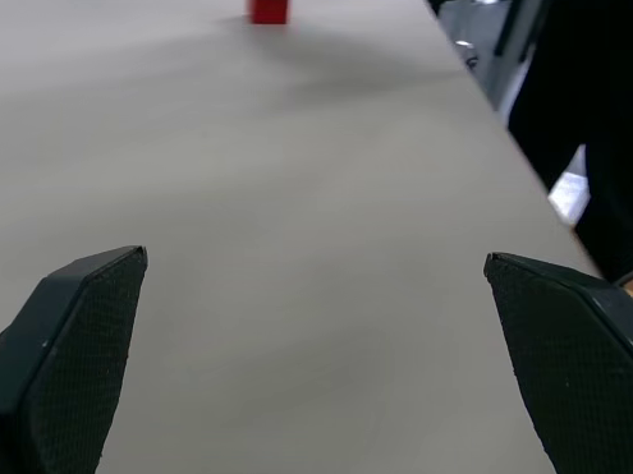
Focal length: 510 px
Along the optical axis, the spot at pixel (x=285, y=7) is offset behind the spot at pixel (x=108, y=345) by 31.2 centimetres.
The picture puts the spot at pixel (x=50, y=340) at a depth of 6.1 centimetres.
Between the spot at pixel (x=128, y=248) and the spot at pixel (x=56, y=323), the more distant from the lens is the spot at pixel (x=128, y=248).
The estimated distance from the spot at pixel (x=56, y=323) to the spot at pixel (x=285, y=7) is 37.6 centimetres.
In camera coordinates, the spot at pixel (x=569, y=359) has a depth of 7.6 centimetres.
